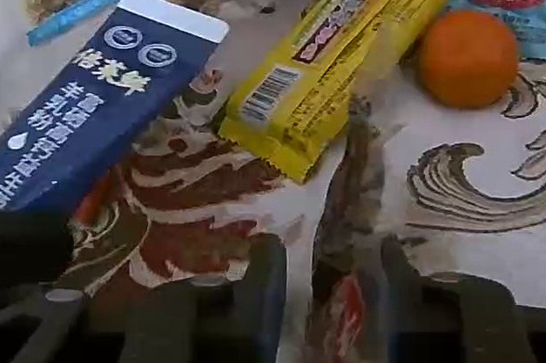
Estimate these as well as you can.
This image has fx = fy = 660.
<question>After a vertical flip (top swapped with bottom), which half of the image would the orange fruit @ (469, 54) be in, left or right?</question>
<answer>right</answer>
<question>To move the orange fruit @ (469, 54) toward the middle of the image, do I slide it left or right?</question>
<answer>left</answer>
